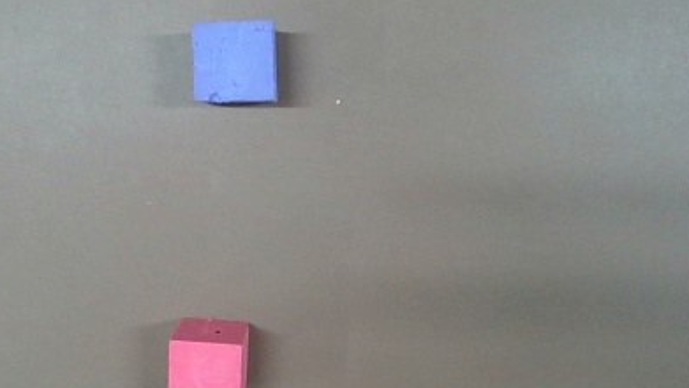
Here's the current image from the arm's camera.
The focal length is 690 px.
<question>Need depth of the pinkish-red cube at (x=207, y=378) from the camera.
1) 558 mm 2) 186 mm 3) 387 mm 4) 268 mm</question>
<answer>1</answer>
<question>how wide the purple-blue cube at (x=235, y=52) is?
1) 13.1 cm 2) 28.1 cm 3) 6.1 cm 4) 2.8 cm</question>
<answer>3</answer>
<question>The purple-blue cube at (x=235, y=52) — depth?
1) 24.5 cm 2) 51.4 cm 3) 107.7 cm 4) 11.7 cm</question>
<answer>2</answer>
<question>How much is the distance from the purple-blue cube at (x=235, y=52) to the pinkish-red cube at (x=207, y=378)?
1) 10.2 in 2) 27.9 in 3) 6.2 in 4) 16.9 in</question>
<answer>1</answer>
